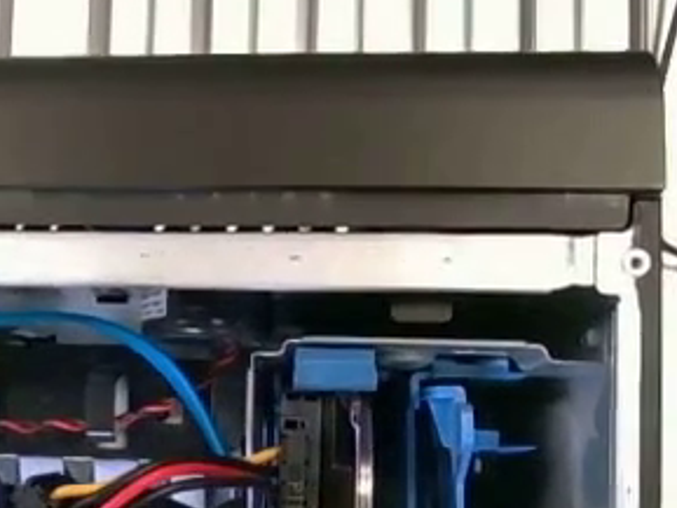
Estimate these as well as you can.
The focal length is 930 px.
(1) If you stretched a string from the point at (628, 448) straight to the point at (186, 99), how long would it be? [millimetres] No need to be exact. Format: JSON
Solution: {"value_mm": 104}
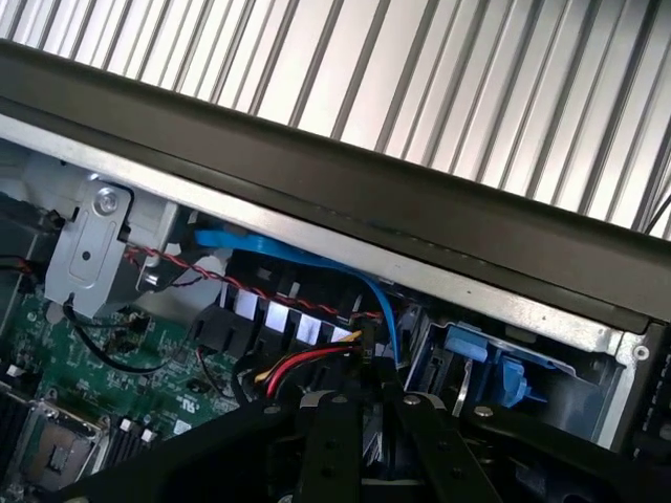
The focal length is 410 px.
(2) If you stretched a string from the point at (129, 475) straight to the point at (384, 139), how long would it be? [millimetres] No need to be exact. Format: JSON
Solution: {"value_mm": 320}
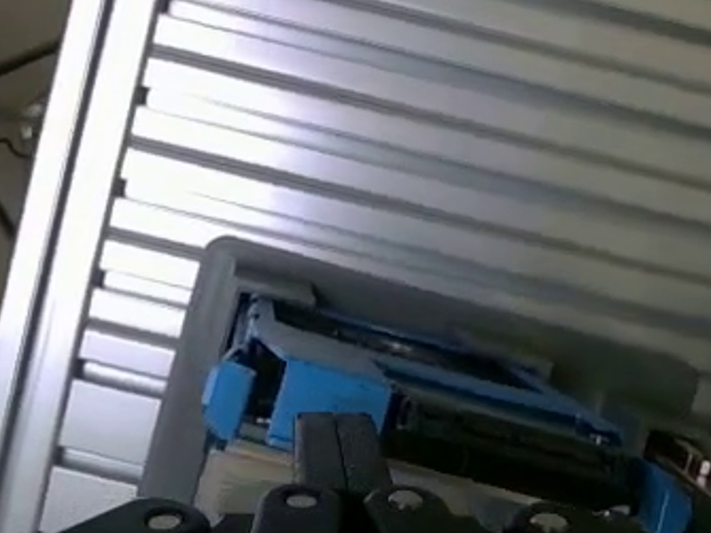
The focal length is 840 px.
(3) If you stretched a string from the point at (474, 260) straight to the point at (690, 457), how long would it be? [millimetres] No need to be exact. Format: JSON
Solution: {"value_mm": 111}
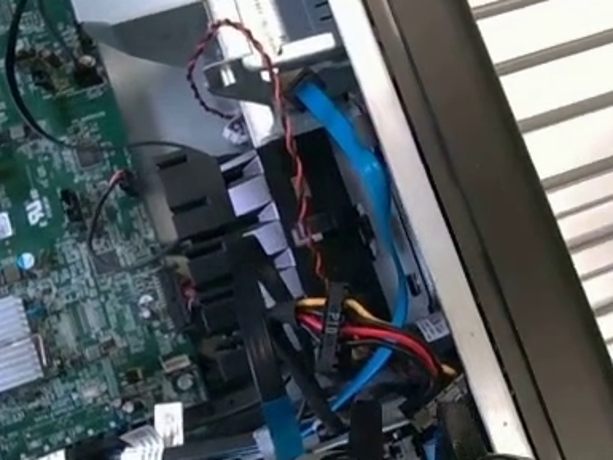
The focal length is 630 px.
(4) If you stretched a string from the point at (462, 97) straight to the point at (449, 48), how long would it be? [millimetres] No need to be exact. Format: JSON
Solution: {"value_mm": 17}
